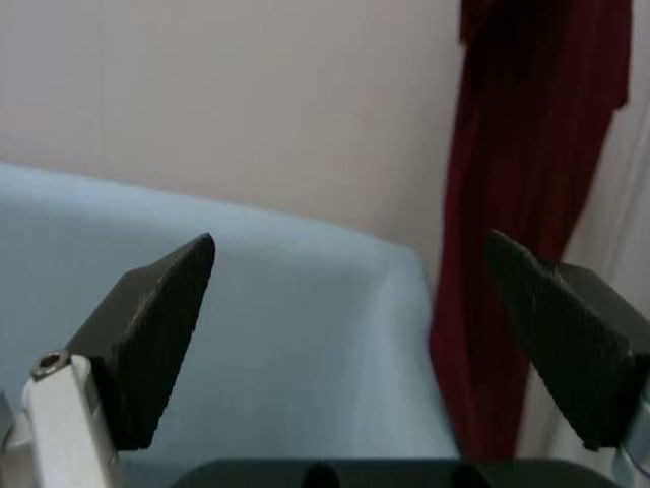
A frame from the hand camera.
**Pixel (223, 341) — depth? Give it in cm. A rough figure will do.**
around 59 cm

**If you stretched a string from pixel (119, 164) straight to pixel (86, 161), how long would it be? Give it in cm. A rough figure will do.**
around 7 cm

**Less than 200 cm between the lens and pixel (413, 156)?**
yes

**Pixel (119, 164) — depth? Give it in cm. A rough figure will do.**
around 68 cm

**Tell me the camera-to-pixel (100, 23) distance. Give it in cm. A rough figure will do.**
around 64 cm

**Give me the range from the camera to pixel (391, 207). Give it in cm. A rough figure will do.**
around 68 cm

